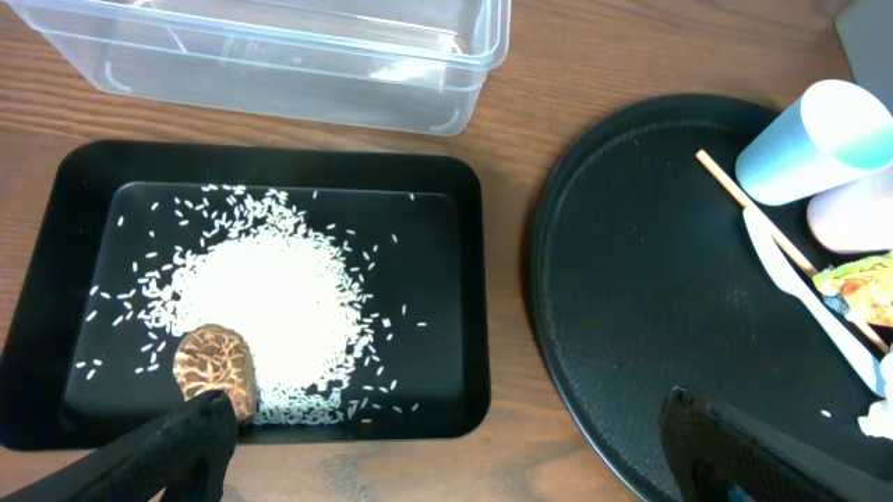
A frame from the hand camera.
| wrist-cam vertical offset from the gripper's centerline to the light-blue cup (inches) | up 0.3 |
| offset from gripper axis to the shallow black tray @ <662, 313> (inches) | right 6.4, down 4.8 |
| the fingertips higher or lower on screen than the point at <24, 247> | lower |
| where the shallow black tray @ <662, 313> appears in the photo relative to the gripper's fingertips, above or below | above |
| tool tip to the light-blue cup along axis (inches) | 11.2 |
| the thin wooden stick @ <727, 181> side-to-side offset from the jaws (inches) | right 9.4 |
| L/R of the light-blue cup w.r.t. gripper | right |
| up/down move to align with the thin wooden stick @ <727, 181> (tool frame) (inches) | down 1.7 |
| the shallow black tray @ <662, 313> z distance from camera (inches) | 13.5 |
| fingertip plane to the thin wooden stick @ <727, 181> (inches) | 11.9 |
